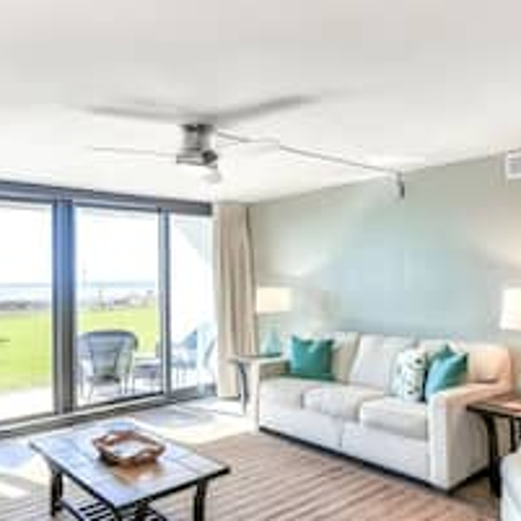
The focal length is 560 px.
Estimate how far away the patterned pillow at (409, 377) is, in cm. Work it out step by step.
Endpoints: (415, 347), (408, 400)
Real size ≈ 38.0 cm
Size in the image = sqrt((415 - 408)^2 + (400 - 347)^2) = 53 px
Distance = focal length * real size / size in the image = 560 * 38.0 / 53 = 401.5 cm
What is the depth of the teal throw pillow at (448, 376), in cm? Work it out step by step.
Endpoints: (467, 353), (424, 400)
Real size ≈ 43.1 cm
Size in the image = sqrt((467 - 424)^2 + (400 - 353)^2) = 64 px
Distance = focal length * real size / size in the image = 560 * 43.1 / 64 = 377.1 cm
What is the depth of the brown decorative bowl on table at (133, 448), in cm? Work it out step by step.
Endpoints: (94, 446), (164, 446)
Real size ≈ 37.8 cm
Size in the image = 164 - 94 = 70 px
Distance = focal length * real size / size in the image = 560 * 37.8 / 70 = 302.4 cm
